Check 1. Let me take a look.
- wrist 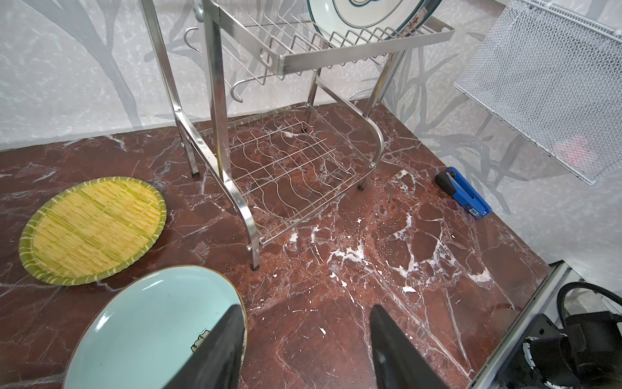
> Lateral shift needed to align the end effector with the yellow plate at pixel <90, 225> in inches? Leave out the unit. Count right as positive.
-13.8
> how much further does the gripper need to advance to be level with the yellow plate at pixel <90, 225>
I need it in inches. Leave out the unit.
9.4
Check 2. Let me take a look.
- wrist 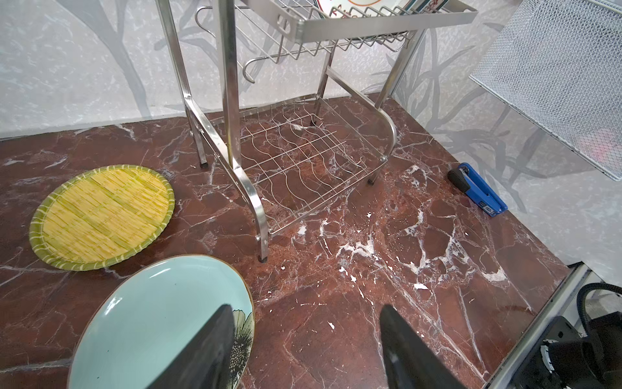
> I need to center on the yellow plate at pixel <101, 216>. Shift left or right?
left
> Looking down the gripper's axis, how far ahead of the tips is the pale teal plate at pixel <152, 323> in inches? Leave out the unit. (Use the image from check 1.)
5.3
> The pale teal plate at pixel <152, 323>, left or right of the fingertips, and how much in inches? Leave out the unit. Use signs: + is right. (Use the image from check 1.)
-8.5
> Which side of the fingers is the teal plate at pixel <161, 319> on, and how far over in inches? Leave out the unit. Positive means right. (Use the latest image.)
-8.0
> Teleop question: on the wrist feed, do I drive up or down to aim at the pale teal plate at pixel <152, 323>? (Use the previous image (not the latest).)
down
